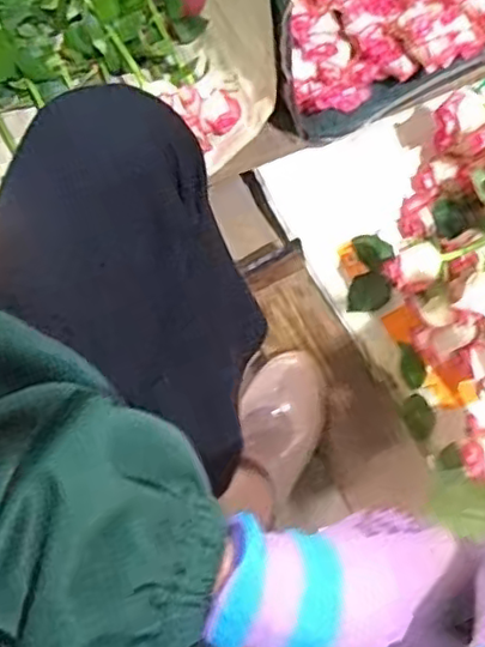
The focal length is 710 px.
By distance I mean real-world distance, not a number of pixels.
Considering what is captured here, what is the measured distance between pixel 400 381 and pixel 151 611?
1.489 feet

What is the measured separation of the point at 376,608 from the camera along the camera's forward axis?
0.32 metres

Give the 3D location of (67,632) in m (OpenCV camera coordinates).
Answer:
(-0.063, 0.109, 0.289)

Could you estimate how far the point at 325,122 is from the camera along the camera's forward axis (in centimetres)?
74.5

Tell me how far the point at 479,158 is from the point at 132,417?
0.54 metres

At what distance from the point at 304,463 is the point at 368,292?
0.636 feet

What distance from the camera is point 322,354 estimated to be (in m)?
0.73

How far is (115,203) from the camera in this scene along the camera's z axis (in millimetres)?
431

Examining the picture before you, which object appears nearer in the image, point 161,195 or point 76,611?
point 76,611

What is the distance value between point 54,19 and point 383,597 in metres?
0.70

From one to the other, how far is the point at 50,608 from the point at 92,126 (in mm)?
246

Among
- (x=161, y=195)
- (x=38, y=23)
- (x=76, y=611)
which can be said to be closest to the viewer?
(x=76, y=611)

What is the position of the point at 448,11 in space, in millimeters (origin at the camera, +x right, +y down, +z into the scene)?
(210, -318, 670)

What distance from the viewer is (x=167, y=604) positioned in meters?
0.31

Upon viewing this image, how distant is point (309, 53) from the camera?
64.1cm

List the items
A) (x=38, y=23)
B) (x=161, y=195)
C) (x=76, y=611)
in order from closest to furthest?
(x=76, y=611)
(x=161, y=195)
(x=38, y=23)

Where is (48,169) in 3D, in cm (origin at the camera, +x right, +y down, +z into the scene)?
(-11.3, -9.2, 41.0)

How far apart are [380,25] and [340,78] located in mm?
65

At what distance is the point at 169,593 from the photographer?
1.014 feet

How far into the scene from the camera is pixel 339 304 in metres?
0.76

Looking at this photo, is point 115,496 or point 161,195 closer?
point 115,496

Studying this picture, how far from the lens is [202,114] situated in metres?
0.69
